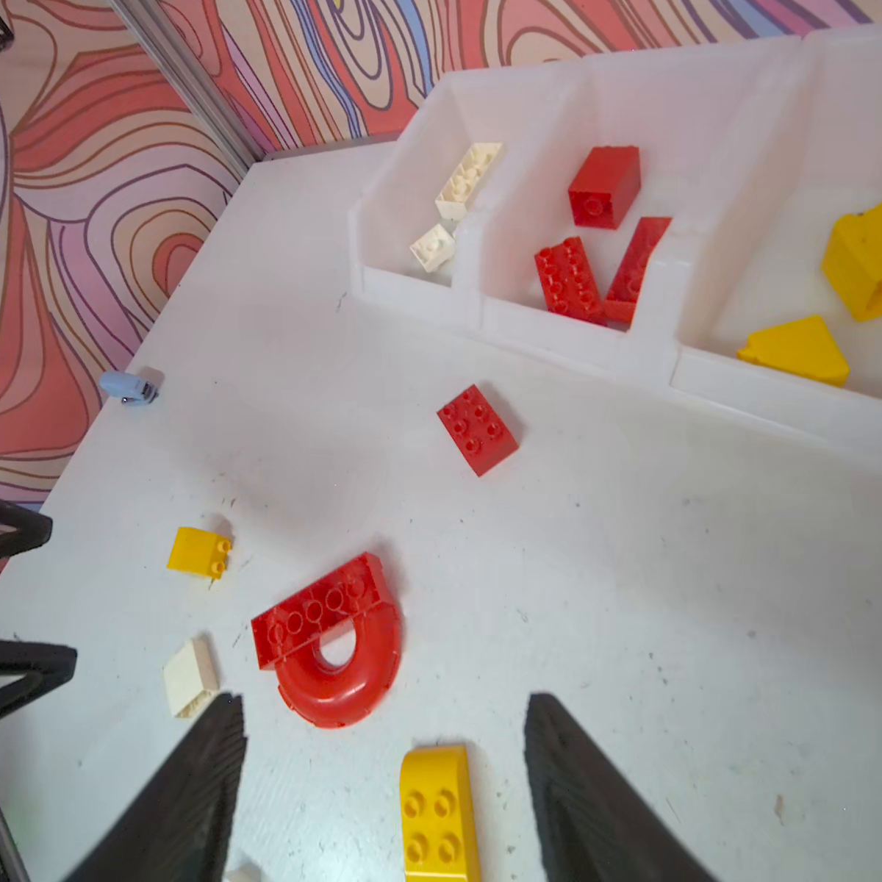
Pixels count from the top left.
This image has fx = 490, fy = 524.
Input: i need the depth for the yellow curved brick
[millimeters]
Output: 238
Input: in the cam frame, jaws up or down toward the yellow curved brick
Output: down
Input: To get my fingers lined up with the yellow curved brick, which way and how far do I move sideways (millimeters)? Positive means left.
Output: -28
